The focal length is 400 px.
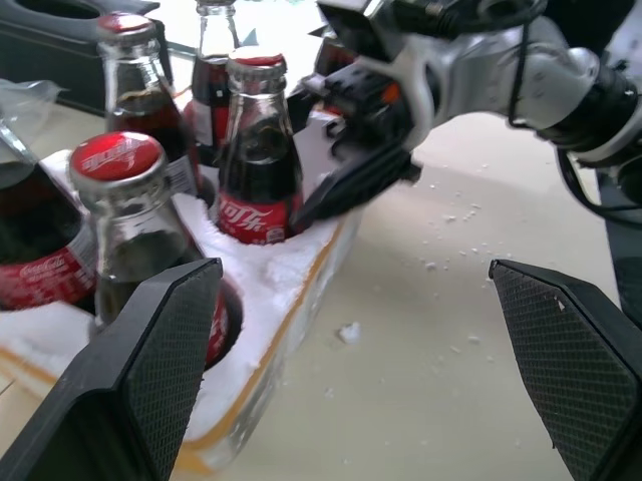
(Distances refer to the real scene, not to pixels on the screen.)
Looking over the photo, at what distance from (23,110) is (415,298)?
42.5cm

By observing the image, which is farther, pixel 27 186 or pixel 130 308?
pixel 27 186

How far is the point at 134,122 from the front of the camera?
0.700 feet

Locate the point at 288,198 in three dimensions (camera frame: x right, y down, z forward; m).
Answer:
(-0.017, -0.024, 0.212)

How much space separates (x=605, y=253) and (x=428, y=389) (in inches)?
9.79

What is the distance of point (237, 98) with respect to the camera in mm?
185

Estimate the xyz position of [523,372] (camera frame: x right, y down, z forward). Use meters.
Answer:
(0.046, 0.029, 0.088)

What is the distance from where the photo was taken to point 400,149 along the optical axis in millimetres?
227

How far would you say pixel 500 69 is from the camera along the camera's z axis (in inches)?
9.70

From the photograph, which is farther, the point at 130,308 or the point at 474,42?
the point at 474,42

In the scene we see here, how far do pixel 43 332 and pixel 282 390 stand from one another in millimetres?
138

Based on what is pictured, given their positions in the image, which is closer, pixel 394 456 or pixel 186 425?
pixel 186 425

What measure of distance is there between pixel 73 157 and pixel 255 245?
0.357 ft

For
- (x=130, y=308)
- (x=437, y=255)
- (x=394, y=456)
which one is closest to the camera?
(x=130, y=308)

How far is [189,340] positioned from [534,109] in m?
0.271

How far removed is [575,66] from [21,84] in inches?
20.04

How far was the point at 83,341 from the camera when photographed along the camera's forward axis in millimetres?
162

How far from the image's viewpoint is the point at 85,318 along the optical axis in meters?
0.174

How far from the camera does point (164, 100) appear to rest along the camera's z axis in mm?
218

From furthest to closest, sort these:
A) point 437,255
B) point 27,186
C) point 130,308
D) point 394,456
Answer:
1. point 437,255
2. point 394,456
3. point 27,186
4. point 130,308

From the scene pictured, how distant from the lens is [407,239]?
35.6 cm

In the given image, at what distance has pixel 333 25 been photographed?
8.19 inches

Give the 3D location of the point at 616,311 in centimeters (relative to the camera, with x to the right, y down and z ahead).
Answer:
(5.3, 1.2, 6.9)
